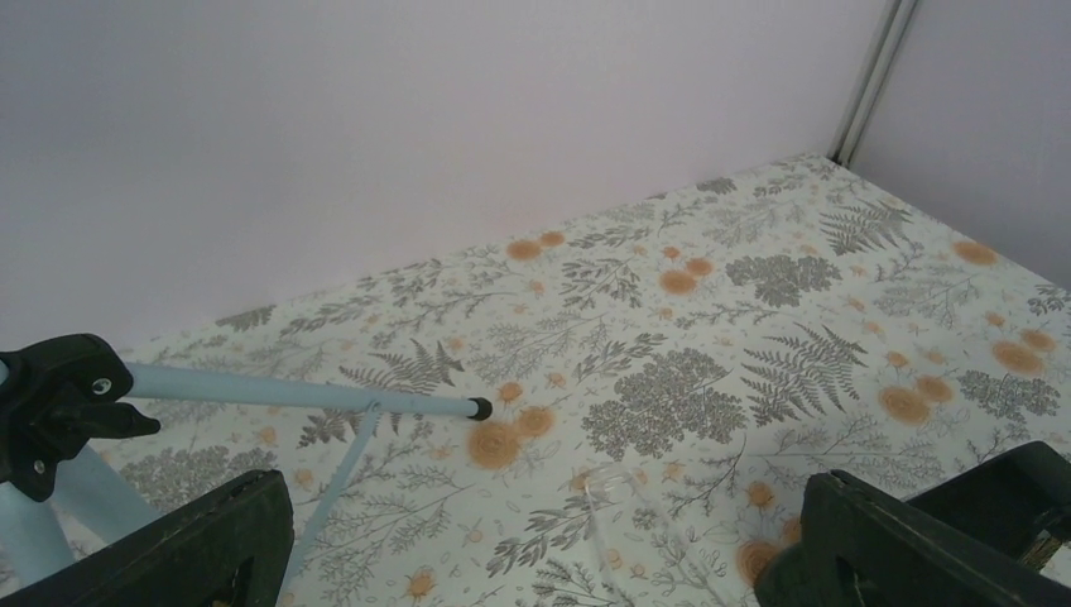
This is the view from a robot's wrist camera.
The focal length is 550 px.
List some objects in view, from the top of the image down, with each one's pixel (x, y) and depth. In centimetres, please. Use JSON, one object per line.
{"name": "black plastic object", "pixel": [61, 393], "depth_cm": 17.7}
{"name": "light blue metal stand", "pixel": [87, 487], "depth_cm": 20.1}
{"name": "clear plastic tube", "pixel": [624, 517], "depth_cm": 40.7}

